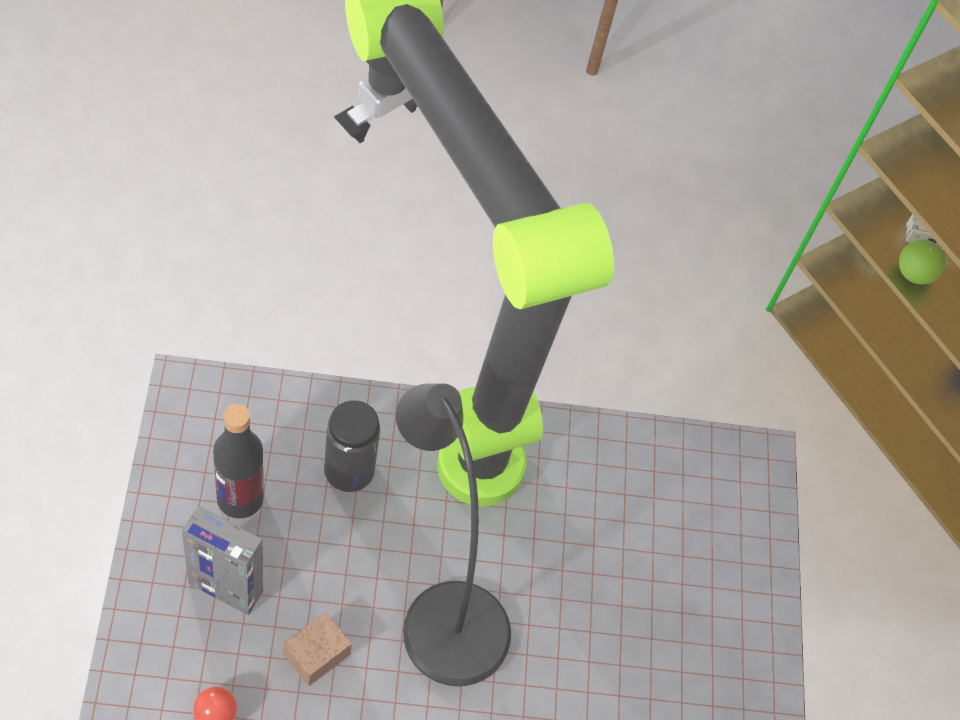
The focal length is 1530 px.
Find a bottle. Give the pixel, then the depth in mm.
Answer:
(238, 465), 1836 mm

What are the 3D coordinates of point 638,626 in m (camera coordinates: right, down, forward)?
(0.203, 0.341, 1.954)

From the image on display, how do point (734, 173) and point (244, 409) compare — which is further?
point (734, 173)

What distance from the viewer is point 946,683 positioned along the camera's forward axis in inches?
113.72

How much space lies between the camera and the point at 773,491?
2074 mm

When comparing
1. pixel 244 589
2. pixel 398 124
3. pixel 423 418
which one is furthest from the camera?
pixel 398 124

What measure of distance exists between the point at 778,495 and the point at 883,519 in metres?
1.06

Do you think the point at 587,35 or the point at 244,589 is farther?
the point at 587,35

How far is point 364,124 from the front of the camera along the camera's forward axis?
1985 mm

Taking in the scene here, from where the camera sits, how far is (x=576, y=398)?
10.169 feet

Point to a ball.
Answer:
[215, 704]

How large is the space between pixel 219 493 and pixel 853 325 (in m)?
1.55

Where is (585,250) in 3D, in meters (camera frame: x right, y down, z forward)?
(0.105, -0.109, 1.518)

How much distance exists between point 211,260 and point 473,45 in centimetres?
83.9

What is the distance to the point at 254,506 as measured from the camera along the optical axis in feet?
6.39

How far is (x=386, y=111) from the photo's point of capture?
1.98 meters

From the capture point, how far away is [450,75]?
1.72 meters

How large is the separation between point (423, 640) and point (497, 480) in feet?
0.77

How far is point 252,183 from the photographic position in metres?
3.27
